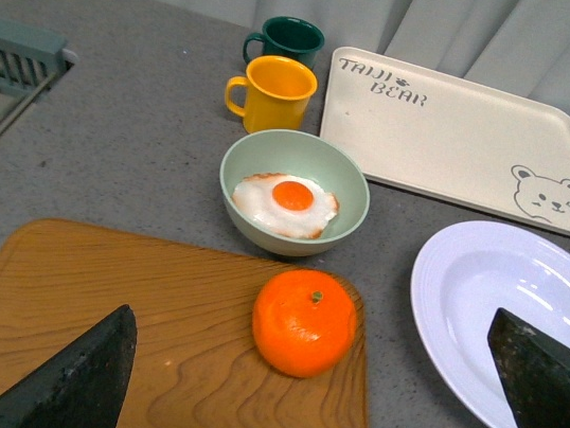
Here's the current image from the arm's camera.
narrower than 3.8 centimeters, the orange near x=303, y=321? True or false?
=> False
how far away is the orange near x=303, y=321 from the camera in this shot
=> Approx. 27.7 centimeters
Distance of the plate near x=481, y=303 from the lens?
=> Approx. 39.3 centimeters
